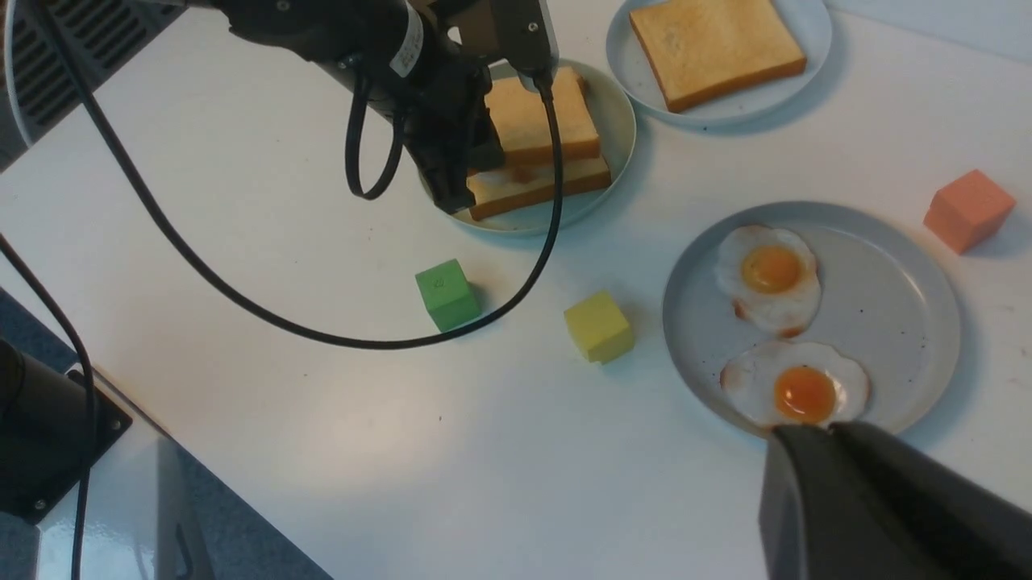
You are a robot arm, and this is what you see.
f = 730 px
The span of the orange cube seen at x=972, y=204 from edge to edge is 0.05 metres.
